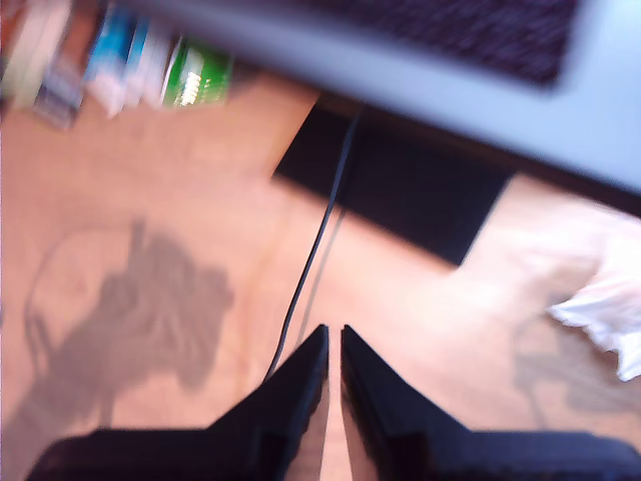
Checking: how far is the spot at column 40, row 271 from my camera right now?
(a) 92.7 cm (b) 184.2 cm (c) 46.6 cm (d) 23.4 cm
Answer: c
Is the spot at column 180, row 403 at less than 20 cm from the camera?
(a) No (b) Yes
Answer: a
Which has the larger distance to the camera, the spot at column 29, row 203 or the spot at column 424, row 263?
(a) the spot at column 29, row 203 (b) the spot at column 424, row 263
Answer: a
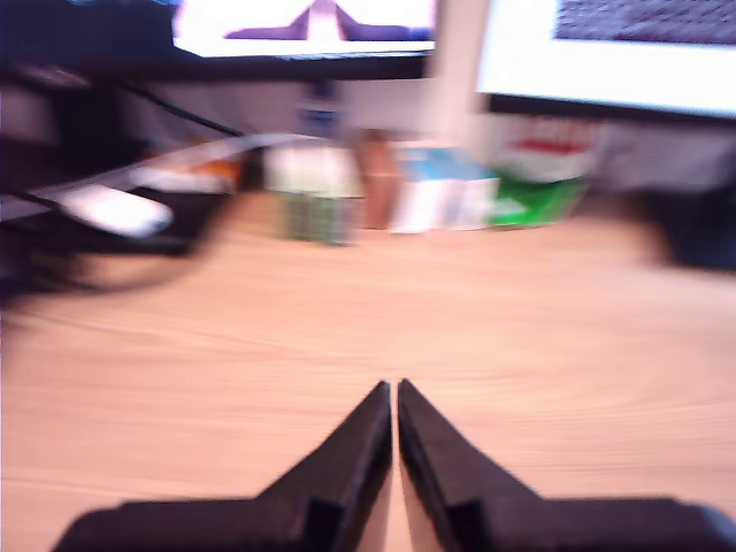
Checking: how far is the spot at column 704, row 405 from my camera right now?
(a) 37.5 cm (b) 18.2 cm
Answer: a
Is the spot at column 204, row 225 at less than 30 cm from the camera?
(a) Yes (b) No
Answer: b
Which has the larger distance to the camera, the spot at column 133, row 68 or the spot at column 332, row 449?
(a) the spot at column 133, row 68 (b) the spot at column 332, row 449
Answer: a
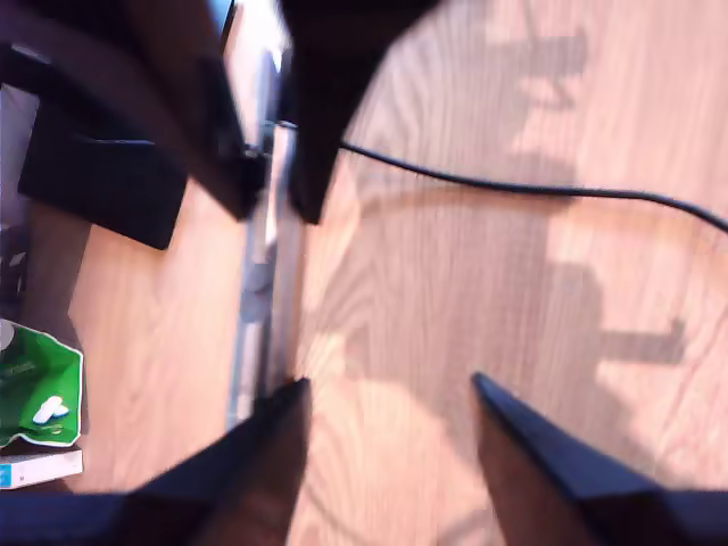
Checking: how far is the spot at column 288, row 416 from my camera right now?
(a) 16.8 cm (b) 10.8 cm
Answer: b
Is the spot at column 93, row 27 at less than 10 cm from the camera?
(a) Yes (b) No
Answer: a
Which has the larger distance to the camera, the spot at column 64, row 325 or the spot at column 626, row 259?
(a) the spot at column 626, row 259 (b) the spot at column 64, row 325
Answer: b
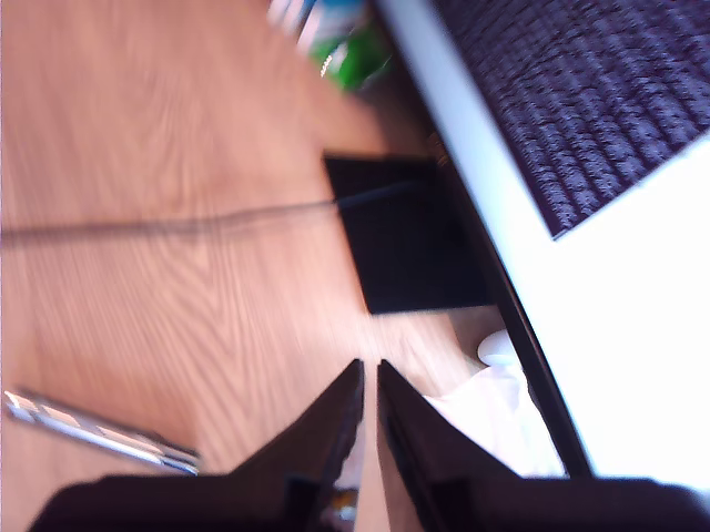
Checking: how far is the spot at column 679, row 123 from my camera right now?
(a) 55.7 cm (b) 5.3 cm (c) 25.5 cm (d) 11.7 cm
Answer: c
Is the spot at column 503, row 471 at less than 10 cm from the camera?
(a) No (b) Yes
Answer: b
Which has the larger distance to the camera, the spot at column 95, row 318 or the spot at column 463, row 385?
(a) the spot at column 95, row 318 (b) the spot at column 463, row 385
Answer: b
